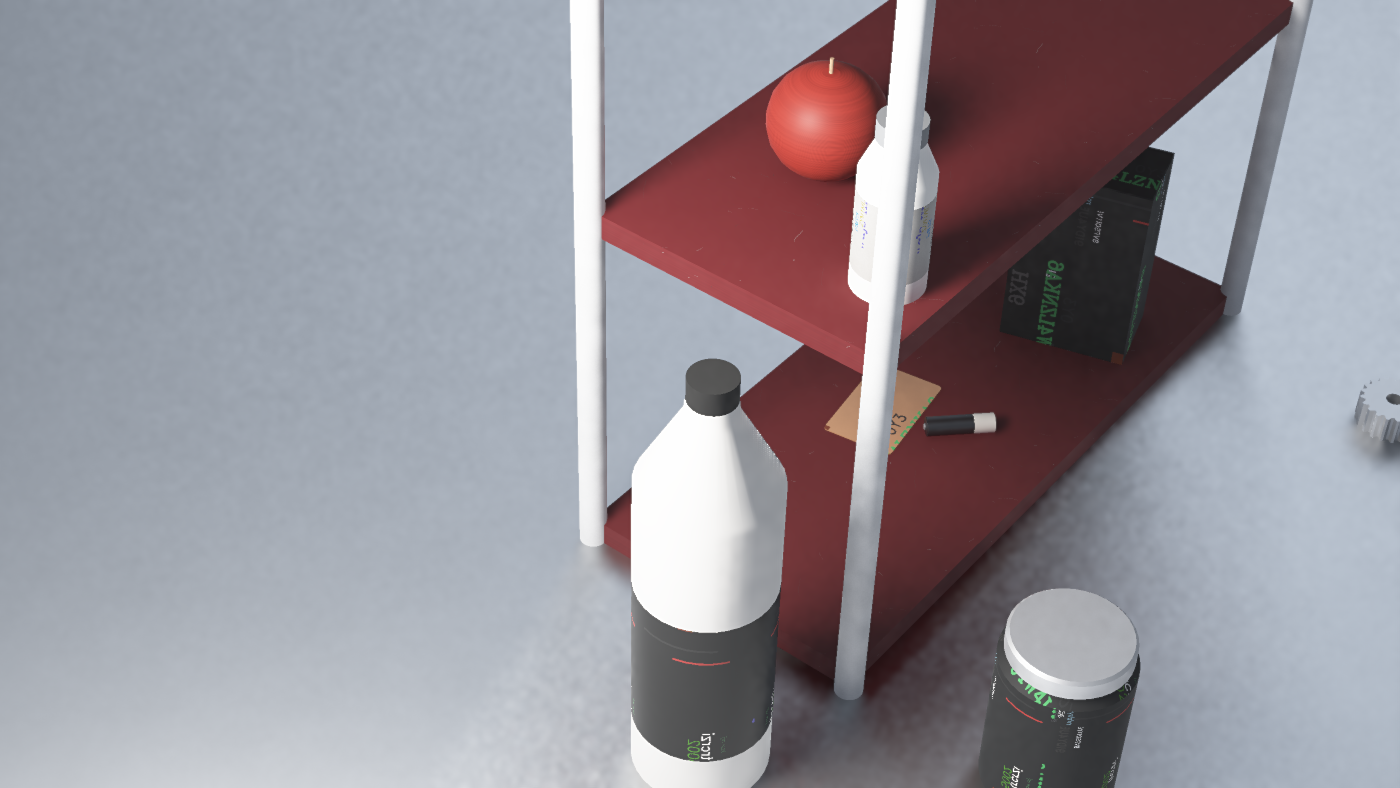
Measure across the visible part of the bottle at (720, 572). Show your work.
Physical size ≈ 8.5 cm
Edges: (632, 572), (781, 573)
Size in pixels = √((781 - 632)² + (573 - 572)²) = 149 px
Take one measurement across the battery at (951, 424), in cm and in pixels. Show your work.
Physical size ≈ 5.2 cm
Edges: (923, 426), (995, 422)
Size in pixels = √((995 - 923)² + (426 - 422)²) = 72 px
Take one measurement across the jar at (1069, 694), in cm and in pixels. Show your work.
Physical size ≈ 8.3 cm
Edges: (991, 682), (1132, 704)
Size in pixels = √((1132 - 991)² + (704 - 682)²) = 143 px
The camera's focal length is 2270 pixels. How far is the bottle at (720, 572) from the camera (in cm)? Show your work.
Distance = focal length · physical size / size in pixels = 2270 · 8.5 / 149 = 129.5 cm
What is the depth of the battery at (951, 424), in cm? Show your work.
Distance = focal length · physical size / size in pixels = 2270 · 5.2 / 72 = 163.9 cm
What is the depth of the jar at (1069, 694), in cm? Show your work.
Distance = focal length · physical size / size in pixels = 2270 · 8.3 / 143 = 131.8 cm
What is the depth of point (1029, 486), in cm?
159.3
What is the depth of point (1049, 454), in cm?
161.8
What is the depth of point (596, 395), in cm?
147.2
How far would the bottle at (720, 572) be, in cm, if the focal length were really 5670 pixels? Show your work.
Distance = focal length · physical size / size in pixels = 5670 · 8.5 / 149 = 323.5 cm
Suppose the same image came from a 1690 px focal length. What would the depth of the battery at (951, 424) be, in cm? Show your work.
Distance = focal length · physical size / size in pixels = 1690 · 5.2 / 72 = 122.1 cm
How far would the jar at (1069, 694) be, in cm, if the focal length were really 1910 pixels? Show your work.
Distance = focal length · physical size / size in pixels = 1910 · 8.3 / 143 = 110.9 cm
